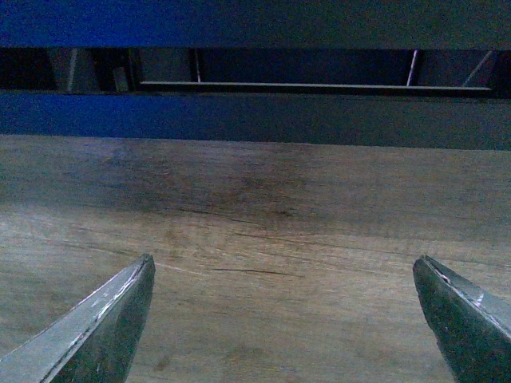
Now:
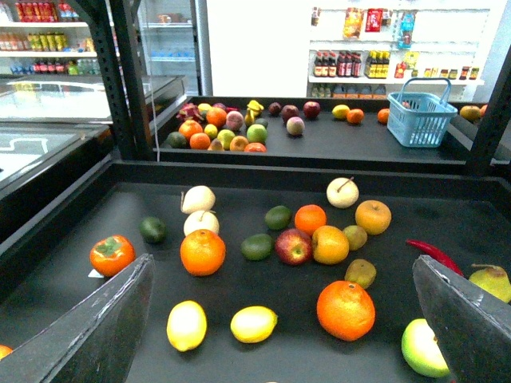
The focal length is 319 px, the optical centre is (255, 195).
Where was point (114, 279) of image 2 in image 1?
on the gripper
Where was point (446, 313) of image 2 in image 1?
on the gripper
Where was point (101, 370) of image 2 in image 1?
on the gripper
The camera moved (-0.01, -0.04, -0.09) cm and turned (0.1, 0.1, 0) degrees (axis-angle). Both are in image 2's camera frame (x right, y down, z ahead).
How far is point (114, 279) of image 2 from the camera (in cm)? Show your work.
In image 1: it moves with the camera, so can't triangulate
Depth ≈ 8.3 cm
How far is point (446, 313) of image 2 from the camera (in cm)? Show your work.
In image 1: it moves with the camera, so can't triangulate
Depth ≈ 8.5 cm
